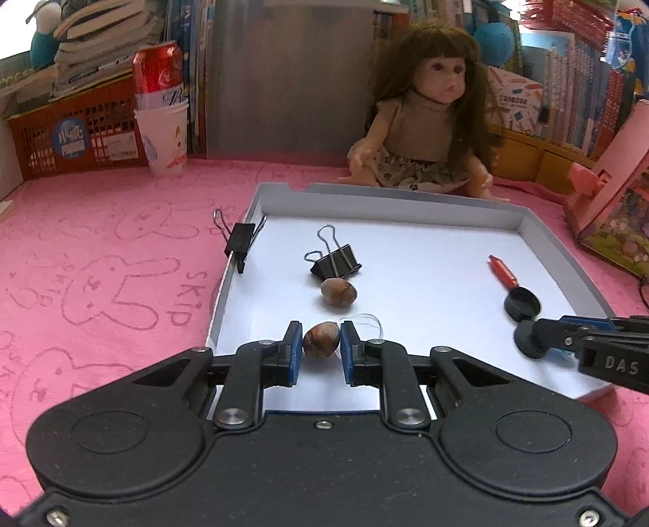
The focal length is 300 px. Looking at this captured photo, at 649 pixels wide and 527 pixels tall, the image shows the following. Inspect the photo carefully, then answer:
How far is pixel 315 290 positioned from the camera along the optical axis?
21.1cm

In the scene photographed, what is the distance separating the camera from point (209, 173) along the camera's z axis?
36.4 centimetres

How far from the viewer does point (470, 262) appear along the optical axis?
253mm

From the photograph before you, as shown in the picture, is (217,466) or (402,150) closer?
(217,466)

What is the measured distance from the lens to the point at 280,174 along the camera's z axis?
0.373m

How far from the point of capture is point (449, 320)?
19.9cm

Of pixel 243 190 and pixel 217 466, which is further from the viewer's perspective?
pixel 243 190

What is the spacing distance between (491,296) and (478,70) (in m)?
0.268

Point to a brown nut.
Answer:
[321, 339]

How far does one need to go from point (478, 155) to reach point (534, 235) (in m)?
0.128

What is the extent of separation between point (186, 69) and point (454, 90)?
1.153 feet

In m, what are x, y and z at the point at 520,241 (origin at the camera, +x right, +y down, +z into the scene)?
(0.221, -0.017, 0.289)

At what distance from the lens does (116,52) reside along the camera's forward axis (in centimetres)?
27.4

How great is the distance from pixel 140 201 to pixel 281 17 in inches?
12.03

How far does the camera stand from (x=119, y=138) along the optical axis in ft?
1.199

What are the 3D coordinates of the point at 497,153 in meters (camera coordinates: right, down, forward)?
(0.277, -0.165, 0.404)

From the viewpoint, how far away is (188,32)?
0.298m

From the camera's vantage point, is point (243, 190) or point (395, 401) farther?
point (243, 190)

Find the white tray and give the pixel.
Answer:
(584, 279)
